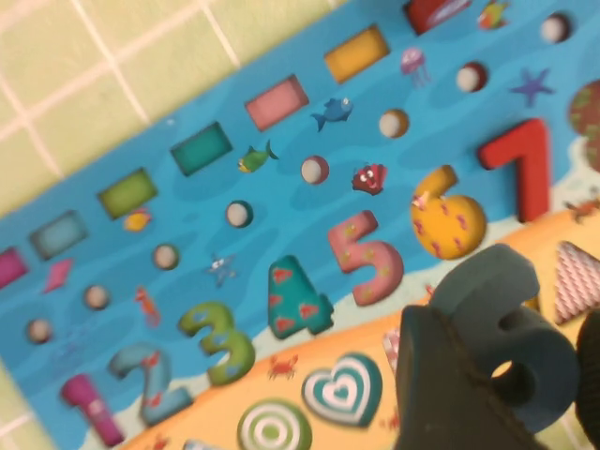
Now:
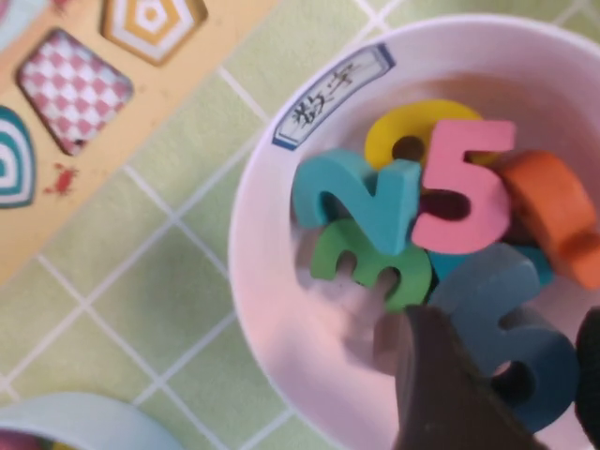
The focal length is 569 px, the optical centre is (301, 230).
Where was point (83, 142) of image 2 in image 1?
hidden
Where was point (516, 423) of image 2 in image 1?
on the gripper
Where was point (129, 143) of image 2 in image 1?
hidden
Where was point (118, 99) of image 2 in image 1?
hidden
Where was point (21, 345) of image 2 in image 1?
out of view
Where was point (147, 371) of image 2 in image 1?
out of view
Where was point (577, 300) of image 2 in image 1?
out of view
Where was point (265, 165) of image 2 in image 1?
out of view
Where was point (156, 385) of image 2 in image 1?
out of view
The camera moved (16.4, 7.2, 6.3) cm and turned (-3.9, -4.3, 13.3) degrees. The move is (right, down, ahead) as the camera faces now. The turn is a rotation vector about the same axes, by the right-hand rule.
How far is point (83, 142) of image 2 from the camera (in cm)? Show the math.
Same point in image 1: hidden, so can't triangulate
Depth ~ 20.7 cm
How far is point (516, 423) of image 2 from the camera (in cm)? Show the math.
Same point in image 1: it moves with the camera, so can't triangulate
Depth ~ 7.1 cm
